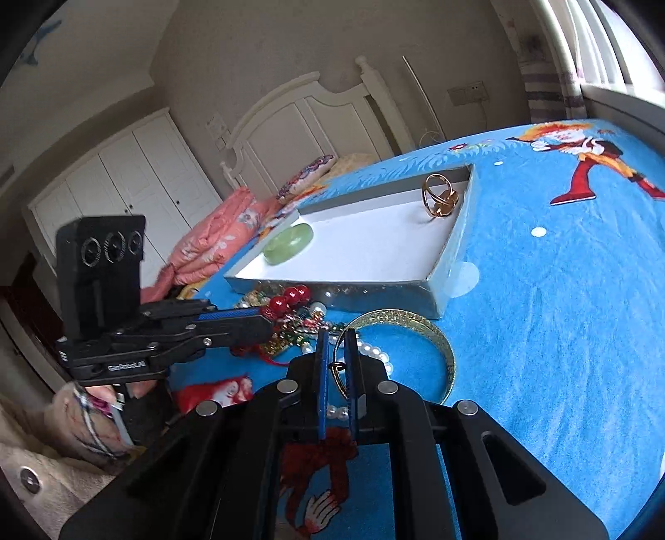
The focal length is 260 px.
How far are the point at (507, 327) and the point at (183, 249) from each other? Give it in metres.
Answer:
1.504 m
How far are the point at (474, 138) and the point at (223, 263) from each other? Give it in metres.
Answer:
1.170 m
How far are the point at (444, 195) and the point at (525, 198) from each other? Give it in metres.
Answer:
0.082 m
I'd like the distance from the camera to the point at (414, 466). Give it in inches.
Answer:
1.8 in
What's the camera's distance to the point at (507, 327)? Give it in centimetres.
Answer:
11.0 cm
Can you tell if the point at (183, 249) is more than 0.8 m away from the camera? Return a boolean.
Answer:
true
